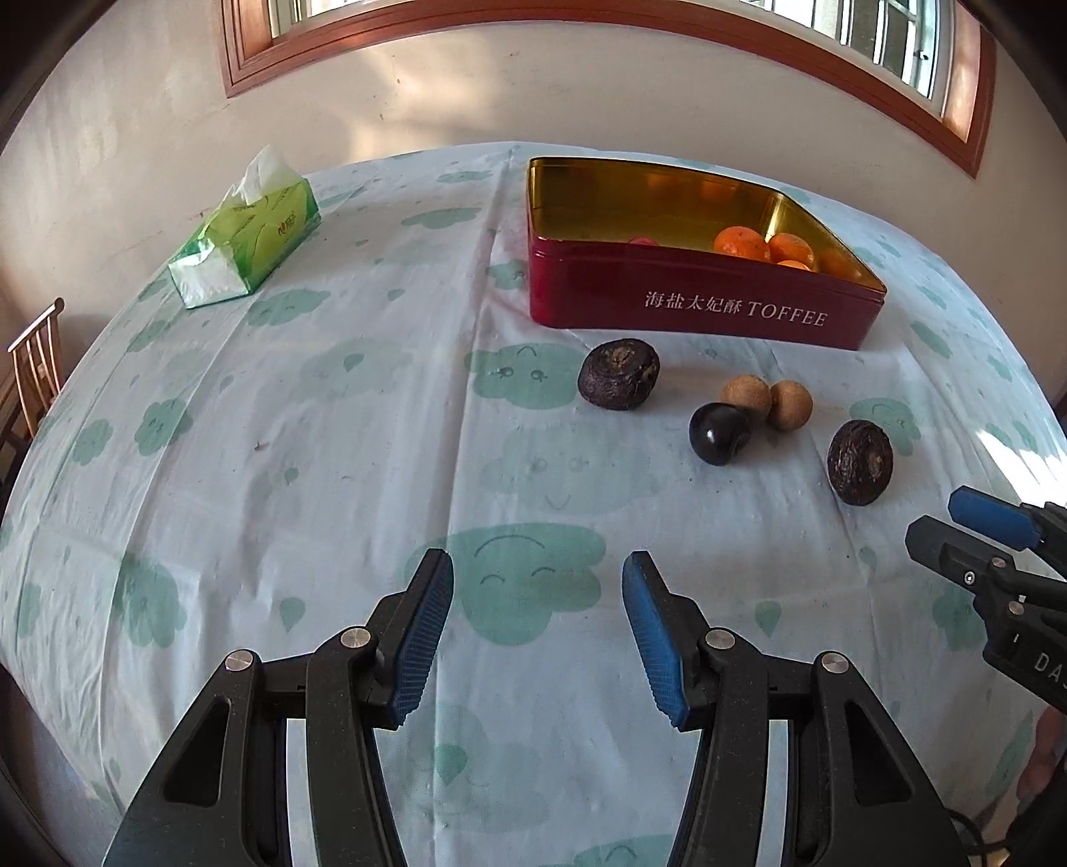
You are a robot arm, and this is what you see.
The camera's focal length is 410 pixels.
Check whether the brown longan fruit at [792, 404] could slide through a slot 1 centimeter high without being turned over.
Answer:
No
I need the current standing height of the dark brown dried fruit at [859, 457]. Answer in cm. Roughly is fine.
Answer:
It stands 3 centimeters high.
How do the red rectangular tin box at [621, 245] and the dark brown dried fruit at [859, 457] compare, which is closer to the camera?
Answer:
The dark brown dried fruit is nearer the lens.
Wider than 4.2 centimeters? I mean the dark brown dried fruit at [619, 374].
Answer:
No
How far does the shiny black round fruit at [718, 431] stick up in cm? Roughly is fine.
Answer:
It's 2 centimeters tall.
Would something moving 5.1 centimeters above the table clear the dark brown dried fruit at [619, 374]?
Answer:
Yes
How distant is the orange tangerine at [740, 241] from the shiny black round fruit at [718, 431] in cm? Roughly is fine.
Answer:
Around 17 centimeters, point to point.
